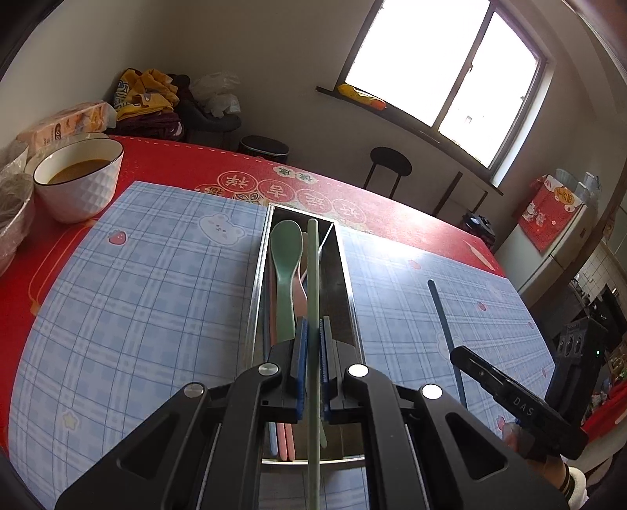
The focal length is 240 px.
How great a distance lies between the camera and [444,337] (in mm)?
293

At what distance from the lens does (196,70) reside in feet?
2.579

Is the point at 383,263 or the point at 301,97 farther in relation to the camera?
the point at 301,97

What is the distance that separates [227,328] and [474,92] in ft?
6.085

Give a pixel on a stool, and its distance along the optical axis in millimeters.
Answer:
(389, 163), 1165 millimeters

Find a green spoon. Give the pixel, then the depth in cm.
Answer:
(285, 251), 25.2 cm

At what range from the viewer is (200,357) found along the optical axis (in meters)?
0.173

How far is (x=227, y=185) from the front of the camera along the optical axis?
37.7cm

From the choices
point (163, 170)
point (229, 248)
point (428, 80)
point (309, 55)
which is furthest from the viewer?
point (428, 80)

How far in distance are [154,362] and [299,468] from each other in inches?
5.32

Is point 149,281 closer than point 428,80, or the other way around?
point 149,281

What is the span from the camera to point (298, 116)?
103.6 cm

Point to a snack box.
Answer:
[70, 122]

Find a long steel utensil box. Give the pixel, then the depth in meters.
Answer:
[256,283], 0.200 meters

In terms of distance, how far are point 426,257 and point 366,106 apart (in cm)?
95.3

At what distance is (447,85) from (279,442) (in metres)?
1.738

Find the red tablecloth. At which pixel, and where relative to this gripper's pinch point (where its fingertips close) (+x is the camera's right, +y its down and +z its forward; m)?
[352,188], offset (0.099, -0.209, 0.430)

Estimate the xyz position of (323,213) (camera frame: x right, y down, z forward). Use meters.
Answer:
(0.022, -0.084, 0.419)

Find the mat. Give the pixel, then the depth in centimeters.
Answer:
(149, 283), 20.0 centimeters

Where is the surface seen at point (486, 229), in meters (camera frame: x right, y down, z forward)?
(1.051, -0.189, 1.165)

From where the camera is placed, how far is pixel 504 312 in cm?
41.6

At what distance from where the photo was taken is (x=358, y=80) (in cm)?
103.5

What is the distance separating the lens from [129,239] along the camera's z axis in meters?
0.224
